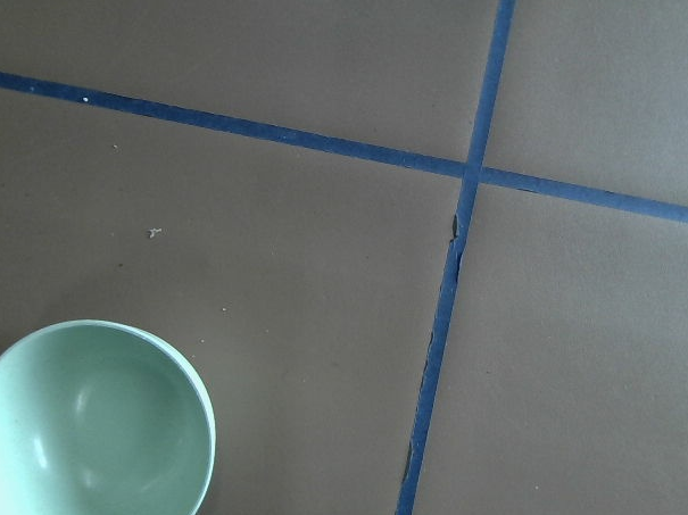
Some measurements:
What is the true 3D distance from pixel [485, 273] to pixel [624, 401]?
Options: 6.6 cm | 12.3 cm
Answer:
12.3 cm
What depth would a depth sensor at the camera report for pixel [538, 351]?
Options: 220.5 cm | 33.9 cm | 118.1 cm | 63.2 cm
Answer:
33.9 cm
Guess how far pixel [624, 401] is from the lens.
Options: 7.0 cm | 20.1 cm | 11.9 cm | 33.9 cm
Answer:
33.9 cm
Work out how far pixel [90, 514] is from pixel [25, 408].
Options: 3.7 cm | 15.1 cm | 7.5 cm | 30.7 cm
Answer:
7.5 cm
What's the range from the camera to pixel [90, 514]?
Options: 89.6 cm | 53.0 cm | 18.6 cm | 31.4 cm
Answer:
31.4 cm
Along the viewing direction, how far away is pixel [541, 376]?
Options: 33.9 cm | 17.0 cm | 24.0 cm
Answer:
33.9 cm
